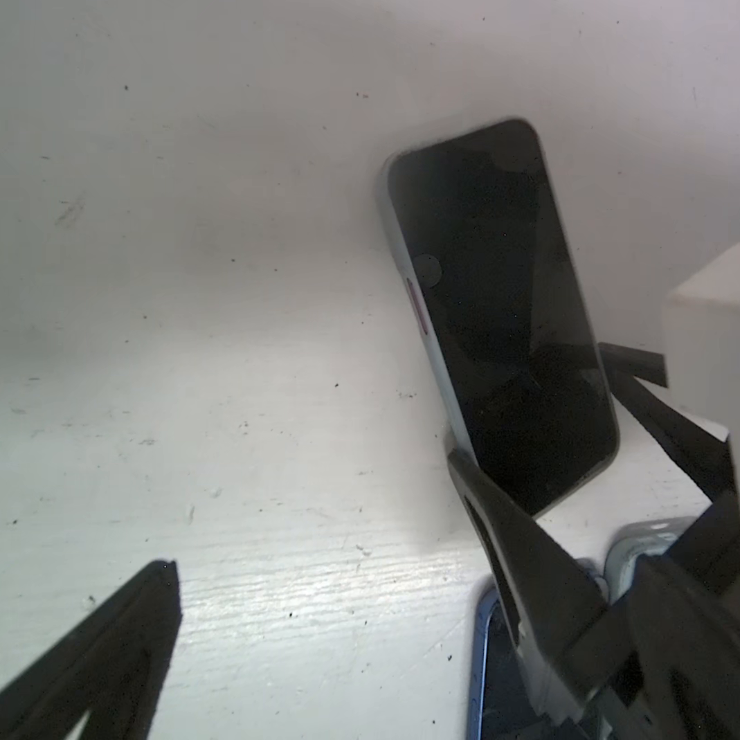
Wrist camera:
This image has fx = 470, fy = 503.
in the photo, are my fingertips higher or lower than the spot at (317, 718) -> higher
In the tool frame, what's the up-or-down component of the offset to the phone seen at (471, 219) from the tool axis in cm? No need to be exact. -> 4 cm up
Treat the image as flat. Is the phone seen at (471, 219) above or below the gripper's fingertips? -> above
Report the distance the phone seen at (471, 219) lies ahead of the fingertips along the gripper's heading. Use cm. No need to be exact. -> 12 cm
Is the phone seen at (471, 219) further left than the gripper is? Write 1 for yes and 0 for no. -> 0
